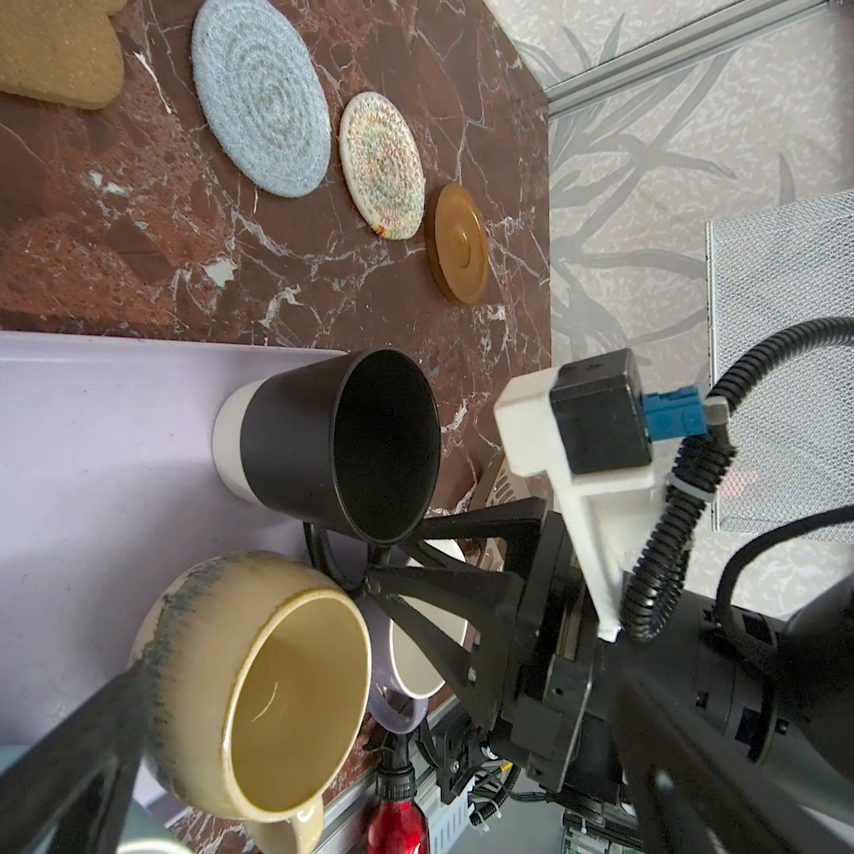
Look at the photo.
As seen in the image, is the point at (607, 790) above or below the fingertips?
below
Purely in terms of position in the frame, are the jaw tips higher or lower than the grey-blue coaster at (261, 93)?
lower
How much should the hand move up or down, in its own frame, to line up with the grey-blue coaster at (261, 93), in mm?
up 126mm
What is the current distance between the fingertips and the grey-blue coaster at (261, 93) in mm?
320mm
